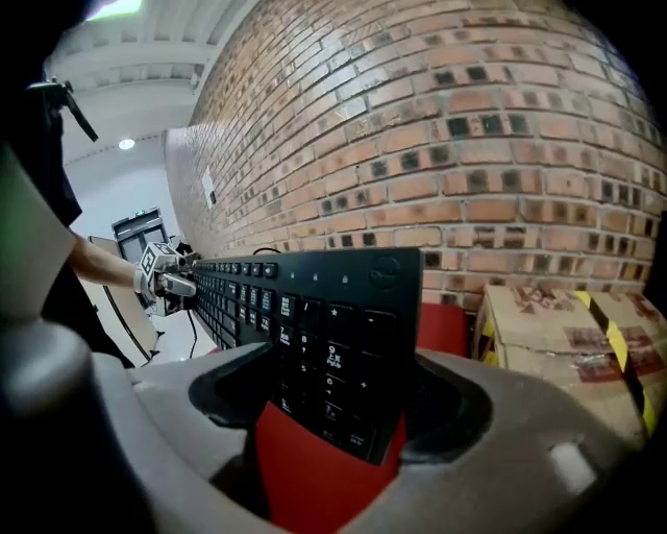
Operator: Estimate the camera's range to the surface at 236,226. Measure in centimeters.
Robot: Approximately 95.6cm
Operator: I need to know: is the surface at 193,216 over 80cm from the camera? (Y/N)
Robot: Y
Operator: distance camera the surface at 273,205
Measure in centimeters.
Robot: Approximately 64.1cm
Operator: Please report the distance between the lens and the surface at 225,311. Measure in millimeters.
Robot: Approximately 147mm
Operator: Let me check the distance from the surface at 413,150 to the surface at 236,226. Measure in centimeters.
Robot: Approximately 108.6cm
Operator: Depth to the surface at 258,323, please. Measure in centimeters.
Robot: Approximately 12.2cm
